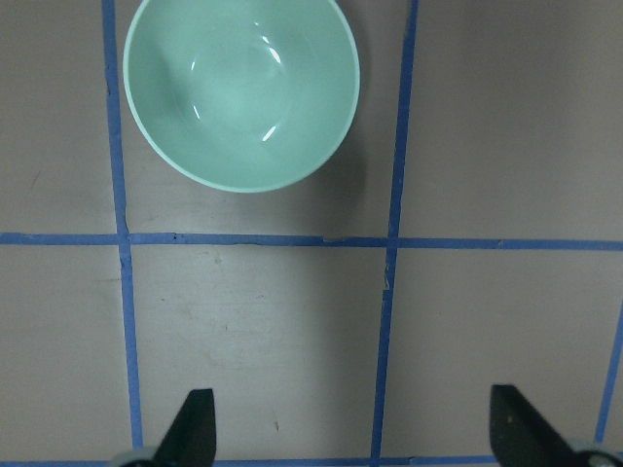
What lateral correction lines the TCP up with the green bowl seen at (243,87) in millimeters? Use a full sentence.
The left/right displacement of the green bowl relative to the tool tip is 71 mm left.

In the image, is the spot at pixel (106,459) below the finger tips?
Yes.

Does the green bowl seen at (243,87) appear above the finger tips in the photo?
Yes.

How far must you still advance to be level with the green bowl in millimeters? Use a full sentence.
Along the gripper's pointing direction, the green bowl lies ahead of the fingertips by 226 mm.

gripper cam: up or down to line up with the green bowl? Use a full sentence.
Judging by the wrist camera, the tool tip reaches alignment with the green bowl by moving up.

